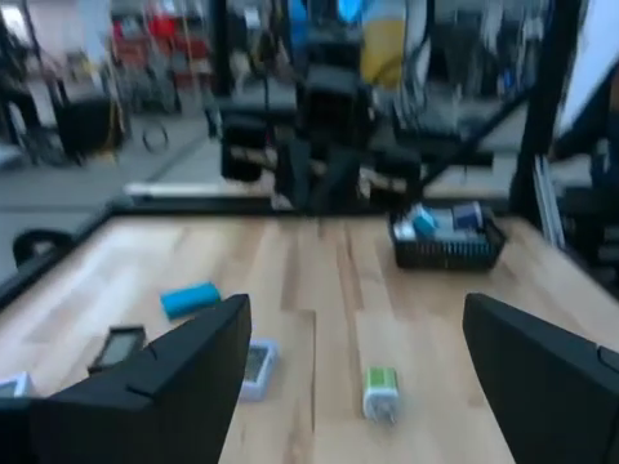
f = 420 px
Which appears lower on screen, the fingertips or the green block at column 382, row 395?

The green block at column 382, row 395 is lower in the image.

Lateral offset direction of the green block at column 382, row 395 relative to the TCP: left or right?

Pretty sure it's right.

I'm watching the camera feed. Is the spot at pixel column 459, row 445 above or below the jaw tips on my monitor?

The spot at pixel column 459, row 445 appears below the jaw tips in the photo.

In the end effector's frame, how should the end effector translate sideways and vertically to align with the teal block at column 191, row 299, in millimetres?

You'd move 159 mm left and 174 mm down.

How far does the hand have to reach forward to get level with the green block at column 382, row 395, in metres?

Looks like 0.170 m.

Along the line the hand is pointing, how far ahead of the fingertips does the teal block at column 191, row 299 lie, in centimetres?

About 32.3 cm along the axis.

